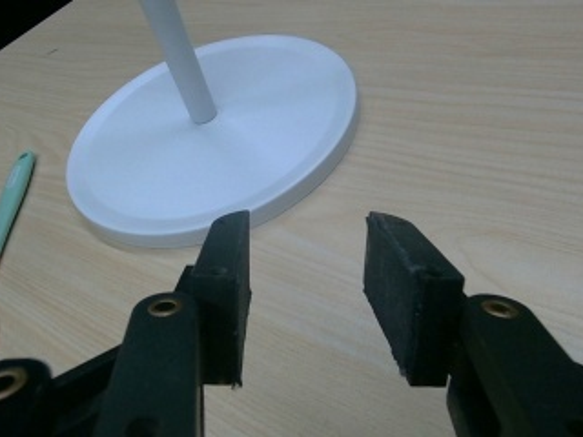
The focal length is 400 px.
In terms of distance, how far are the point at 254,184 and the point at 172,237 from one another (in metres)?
0.054

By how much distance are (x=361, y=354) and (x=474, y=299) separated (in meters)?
0.099

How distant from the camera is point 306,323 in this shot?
0.579 feet

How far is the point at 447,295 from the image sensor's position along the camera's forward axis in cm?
7.2

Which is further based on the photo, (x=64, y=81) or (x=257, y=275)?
(x=64, y=81)

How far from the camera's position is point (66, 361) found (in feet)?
0.620

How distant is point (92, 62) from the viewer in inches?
15.92

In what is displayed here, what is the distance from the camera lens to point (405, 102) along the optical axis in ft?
0.840

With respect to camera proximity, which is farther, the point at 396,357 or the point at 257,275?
the point at 257,275

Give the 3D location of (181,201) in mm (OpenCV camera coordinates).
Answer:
(-64, -10, 228)

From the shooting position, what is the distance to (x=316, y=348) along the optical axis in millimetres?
168

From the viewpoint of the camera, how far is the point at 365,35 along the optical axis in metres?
0.319

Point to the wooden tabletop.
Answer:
(525, 117)

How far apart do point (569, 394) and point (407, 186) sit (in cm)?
16.7

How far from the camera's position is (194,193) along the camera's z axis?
22.9 cm

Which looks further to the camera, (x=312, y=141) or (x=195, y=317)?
(x=312, y=141)

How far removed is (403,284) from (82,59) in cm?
45.9

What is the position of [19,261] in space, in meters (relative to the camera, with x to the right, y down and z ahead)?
(-0.171, 0.027, 0.240)
